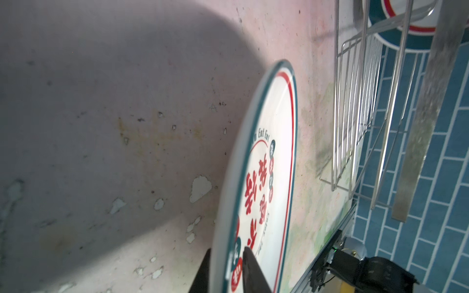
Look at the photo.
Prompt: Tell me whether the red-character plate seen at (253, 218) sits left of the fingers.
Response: no

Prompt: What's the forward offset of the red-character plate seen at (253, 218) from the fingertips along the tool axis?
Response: Depth-wise, along the approach, the red-character plate seen at (253, 218) lies in front of the fingers by 4.5 centimetres.

